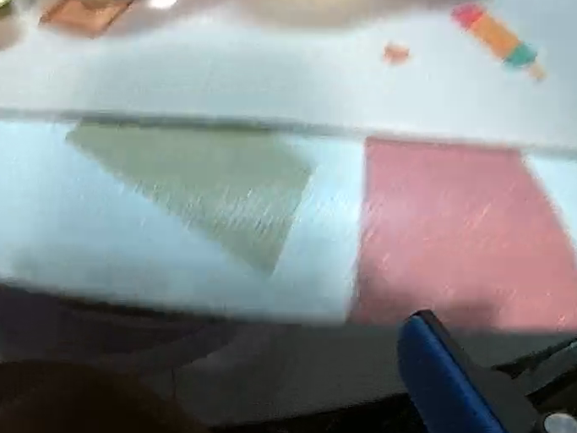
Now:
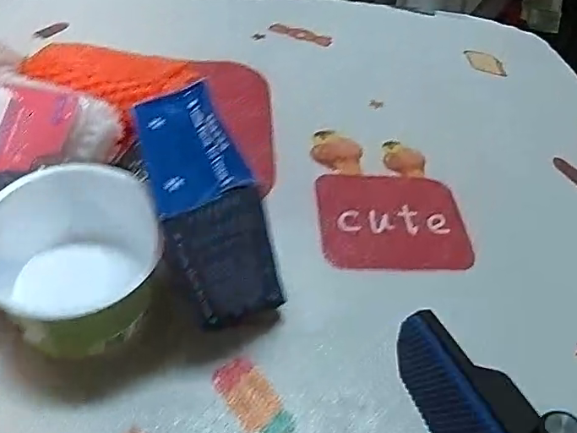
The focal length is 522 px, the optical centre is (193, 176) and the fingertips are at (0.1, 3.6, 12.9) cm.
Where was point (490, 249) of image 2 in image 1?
out of view
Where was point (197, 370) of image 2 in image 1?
[434, 11]
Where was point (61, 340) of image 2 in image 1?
out of view
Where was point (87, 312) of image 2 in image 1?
out of view
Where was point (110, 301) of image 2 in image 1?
out of view
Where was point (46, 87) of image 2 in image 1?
out of view
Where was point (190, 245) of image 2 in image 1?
out of view
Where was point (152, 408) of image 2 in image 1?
[402, 33]
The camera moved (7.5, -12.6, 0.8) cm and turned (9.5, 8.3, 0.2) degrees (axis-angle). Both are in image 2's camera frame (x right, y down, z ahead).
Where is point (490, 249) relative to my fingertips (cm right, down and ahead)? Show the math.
In image 1: out of view, so can't triangulate
Estimated depth ≈ 27.3 cm
Right of the camera ≈ 17.7 cm
Down from the camera ≈ 4.3 cm
From the fingertips = (right, down, depth) − fingertips = (17.7, 4.3, 27.3) − (0.1, 3.6, 12.9) = (17.6, 0.7, 14.4) cm
Is that point where the fingertips would close? no
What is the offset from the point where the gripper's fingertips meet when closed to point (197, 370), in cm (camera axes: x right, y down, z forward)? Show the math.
In image 1: (434, 11)
Lens distortion: too large to triangulate
Estimated depth ≈ 22.4 cm
Right of the camera ≈ 0.2 cm
Down from the camera ≈ 8.8 cm
From the fingertips = (right, down, depth) − fingertips = (0.2, 8.8, 22.4) − (0.1, 3.6, 12.9) = (0.1, 5.2, 9.5) cm
Is that point where the fingertips would close? no
